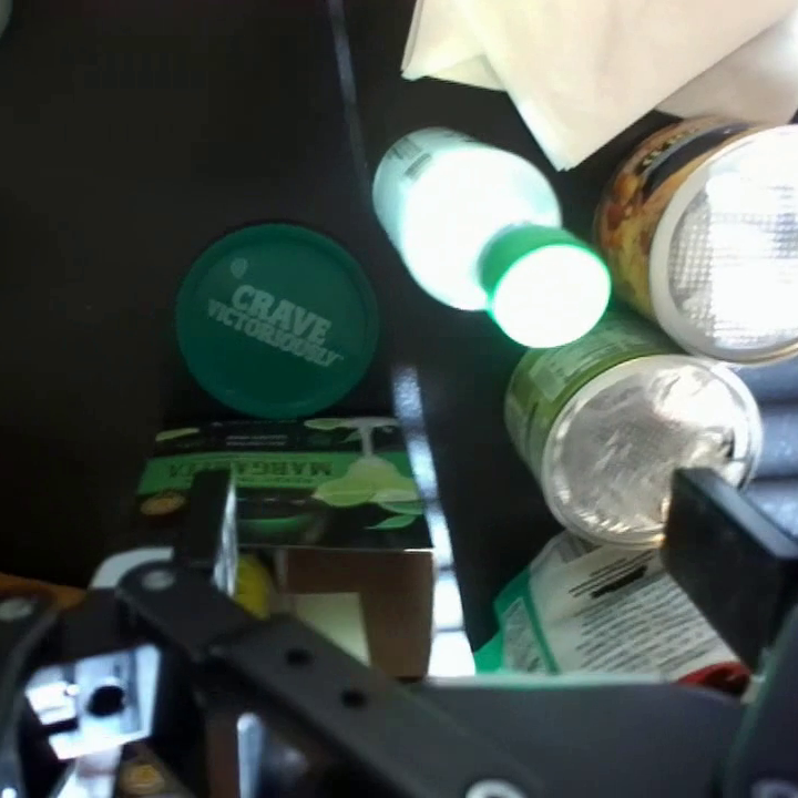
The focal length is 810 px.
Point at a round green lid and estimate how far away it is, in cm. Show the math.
Location: (277, 323)
Opposite edges: (174, 321), (379, 321)
Size in the image = 379 - 174 = 205 px
Real size ~ 8.8 cm
Depth = focal length * real size / size in the image = 810 * 8.8 / 205 = 34.8 cm
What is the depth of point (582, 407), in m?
0.31
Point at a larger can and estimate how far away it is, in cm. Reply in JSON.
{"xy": [774, 244], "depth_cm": 28.9}
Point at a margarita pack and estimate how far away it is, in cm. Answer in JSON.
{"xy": [297, 489], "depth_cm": 30.8}
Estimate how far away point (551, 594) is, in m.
0.37
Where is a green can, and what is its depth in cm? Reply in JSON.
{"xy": [641, 449], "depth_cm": 32.2}
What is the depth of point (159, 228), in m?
0.34
